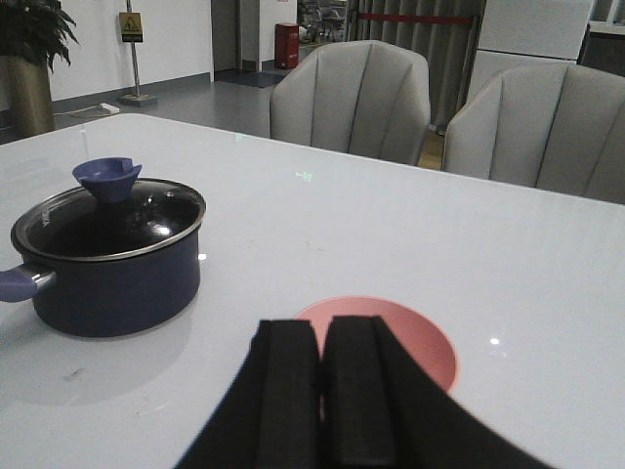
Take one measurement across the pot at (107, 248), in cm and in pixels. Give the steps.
Real size ≈ 17.9 cm
Edges: (26, 212), (196, 292)
Apparent size = sqrt((196 - 26)^2 + (292 - 212)^2) = 188 px
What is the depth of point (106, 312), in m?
0.429
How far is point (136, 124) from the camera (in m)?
1.078
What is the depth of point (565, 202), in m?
0.813
